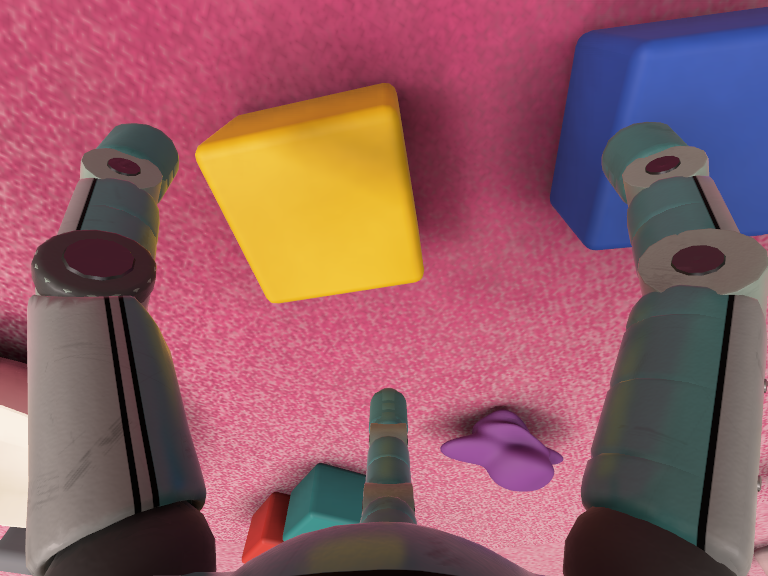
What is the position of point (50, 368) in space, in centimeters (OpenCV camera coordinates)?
(-4.8, 1.2, 5.4)

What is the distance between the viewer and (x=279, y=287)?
198 mm

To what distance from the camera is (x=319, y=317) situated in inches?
11.53

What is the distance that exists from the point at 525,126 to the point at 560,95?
2.1 cm

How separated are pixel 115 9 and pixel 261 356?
24.2 cm

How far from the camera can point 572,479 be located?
1.505ft

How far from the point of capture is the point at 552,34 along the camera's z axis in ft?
0.58

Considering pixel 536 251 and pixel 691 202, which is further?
pixel 536 251

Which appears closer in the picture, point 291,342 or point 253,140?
point 253,140

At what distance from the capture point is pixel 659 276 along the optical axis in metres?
0.07

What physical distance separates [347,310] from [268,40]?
0.18 metres

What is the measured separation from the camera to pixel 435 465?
0.44 metres

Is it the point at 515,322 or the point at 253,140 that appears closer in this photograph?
the point at 253,140

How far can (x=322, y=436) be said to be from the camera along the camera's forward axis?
40.1cm

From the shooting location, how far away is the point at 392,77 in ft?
0.62

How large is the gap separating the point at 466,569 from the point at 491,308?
0.885ft

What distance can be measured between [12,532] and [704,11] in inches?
30.03

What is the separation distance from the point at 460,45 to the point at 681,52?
9.1cm

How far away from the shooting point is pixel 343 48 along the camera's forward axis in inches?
7.16

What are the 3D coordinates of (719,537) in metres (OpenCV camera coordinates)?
(0.038, 0.028, 0.041)

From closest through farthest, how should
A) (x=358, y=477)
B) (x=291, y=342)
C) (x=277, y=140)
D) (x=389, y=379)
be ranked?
(x=277, y=140), (x=291, y=342), (x=389, y=379), (x=358, y=477)

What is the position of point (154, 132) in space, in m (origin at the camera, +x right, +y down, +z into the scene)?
(-0.064, -0.044, 0.104)

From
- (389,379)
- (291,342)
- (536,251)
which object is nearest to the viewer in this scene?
(536,251)
